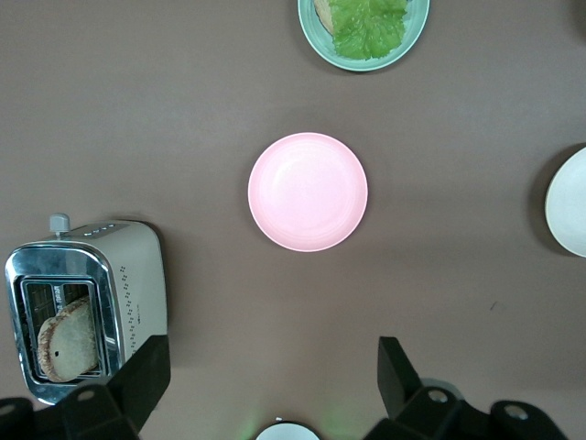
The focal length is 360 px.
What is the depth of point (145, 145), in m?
0.612
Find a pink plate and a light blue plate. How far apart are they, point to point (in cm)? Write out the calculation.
Pink plate: pixel (308, 188), depth: about 61.0 cm
Light blue plate: pixel (318, 37), depth: about 56.3 cm
Offset across the image: about 23.7 cm
Depth offset = 61.0 - 56.3 = 4.7 cm
Straight-line distance = sqrt(offset across the image^2 + depth offset^2) = sqrt(23.7^2 + 4.7^2) = 24.2 cm
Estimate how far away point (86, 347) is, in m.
0.525
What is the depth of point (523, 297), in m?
0.638
